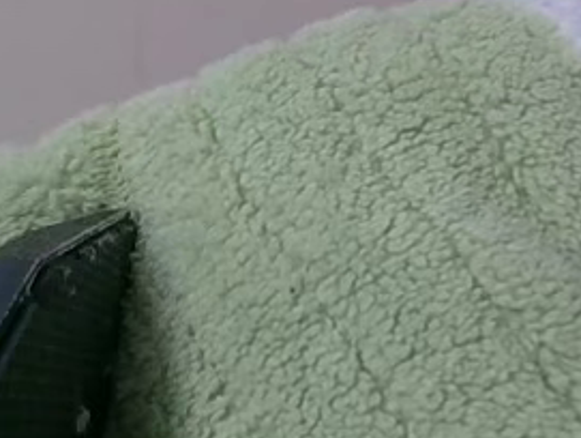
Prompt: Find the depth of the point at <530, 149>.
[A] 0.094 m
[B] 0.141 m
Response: [A] 0.094 m

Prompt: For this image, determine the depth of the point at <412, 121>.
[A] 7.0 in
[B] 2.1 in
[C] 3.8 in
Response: [C] 3.8 in

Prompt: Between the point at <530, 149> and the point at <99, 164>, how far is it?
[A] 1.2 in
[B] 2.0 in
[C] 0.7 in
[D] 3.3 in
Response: [B] 2.0 in

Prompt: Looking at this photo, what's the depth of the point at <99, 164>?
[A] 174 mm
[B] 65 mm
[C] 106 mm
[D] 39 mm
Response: [C] 106 mm

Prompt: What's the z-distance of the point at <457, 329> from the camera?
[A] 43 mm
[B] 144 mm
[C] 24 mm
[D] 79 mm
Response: [D] 79 mm

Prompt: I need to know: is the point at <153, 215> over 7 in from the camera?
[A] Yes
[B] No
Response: [B] No

